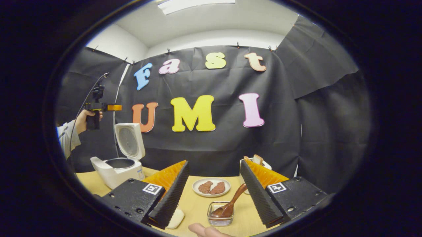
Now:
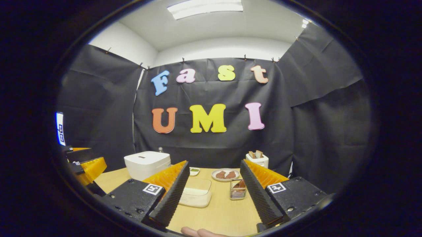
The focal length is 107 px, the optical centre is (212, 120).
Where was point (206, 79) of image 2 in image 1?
[191, 68]
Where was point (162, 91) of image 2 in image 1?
[144, 85]
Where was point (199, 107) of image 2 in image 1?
[182, 100]
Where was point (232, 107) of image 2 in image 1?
[223, 98]
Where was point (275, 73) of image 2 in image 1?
[273, 61]
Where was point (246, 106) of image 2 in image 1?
[240, 97]
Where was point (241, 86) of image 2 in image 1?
[234, 74]
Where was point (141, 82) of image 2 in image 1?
[124, 78]
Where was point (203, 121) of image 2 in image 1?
[187, 117]
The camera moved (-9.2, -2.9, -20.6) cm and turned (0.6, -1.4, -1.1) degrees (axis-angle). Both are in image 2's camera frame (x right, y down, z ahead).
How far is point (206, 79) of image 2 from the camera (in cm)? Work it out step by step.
In image 1: (191, 68)
Lens distortion: too large to triangulate
Estimated depth ~ 105.2 cm
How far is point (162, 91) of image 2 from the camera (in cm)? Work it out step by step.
In image 1: (144, 85)
Lens distortion: too large to triangulate
Estimated depth ~ 108.0 cm
